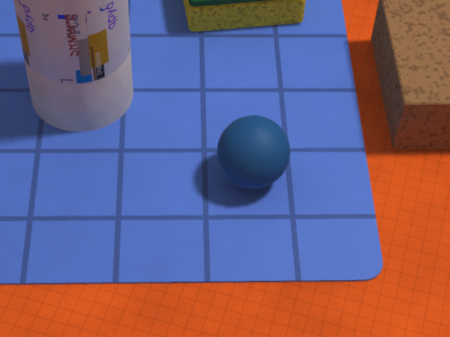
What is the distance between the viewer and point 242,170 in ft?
1.675

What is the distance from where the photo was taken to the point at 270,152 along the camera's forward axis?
0.508 m

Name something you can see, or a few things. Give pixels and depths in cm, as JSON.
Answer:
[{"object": "ball", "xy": [253, 152], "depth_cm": 50.7}]

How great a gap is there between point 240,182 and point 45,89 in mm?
120

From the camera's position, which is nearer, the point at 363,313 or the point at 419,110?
the point at 363,313

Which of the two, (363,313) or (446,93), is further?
(446,93)

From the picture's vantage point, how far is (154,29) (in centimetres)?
61.2

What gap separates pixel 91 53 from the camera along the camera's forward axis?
51.1 cm

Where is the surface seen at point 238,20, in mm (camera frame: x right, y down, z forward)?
(8, -93, 608)

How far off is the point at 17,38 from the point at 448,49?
0.262 metres

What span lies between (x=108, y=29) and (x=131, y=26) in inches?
4.26

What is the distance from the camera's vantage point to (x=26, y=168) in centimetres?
54.0

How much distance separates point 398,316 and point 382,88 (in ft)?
0.507

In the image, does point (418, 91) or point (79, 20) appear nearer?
point (79, 20)

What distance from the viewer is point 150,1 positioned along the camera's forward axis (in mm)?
629

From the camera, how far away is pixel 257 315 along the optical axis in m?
0.488

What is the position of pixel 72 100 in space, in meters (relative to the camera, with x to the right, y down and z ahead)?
(-0.084, -0.038, 0.537)

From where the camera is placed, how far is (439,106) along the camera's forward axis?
1.740 ft
